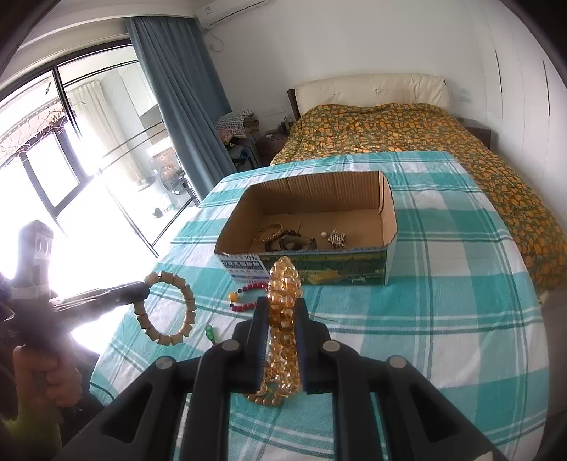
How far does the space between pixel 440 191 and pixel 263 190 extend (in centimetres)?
42.3

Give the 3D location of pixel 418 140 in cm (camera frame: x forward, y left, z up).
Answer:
(124.4, -104.1, 78.3)

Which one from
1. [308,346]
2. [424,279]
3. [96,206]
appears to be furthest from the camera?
[96,206]

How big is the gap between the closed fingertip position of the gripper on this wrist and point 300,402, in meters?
0.184

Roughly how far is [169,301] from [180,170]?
6.876ft

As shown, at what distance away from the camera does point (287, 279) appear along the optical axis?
0.140 m

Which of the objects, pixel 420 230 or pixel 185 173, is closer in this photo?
pixel 420 230

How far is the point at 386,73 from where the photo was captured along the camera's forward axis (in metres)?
1.452

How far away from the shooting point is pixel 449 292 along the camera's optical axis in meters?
0.248

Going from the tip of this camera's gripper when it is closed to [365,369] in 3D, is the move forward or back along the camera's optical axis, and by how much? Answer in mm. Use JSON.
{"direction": "back", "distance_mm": 66}

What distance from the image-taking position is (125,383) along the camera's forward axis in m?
0.284

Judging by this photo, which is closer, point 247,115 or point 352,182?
point 352,182

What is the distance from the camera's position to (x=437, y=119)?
1.347 meters

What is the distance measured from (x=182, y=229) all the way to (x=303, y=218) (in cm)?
39.3

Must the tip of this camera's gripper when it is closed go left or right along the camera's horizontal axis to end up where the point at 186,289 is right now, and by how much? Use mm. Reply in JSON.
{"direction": "left", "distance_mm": 108}

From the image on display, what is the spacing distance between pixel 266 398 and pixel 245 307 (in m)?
0.159

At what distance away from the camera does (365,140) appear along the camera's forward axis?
1446 mm

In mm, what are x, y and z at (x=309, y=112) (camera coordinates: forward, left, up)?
(1876, -299, 1333)

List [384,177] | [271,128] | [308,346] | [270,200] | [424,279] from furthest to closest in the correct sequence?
[271,128] > [270,200] > [384,177] > [424,279] > [308,346]

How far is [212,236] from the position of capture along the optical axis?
1.805 ft

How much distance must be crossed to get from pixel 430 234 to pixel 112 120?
3556 mm

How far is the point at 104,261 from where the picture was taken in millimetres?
1880

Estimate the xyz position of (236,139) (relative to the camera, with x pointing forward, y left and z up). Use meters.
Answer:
(2.156, 0.464, 1.158)

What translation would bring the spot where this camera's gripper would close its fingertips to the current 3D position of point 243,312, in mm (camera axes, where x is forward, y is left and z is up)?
(223, 62, -76)

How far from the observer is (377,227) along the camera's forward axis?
38.7cm

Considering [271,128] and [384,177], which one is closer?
[384,177]

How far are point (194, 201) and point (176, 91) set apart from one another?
1.112 meters
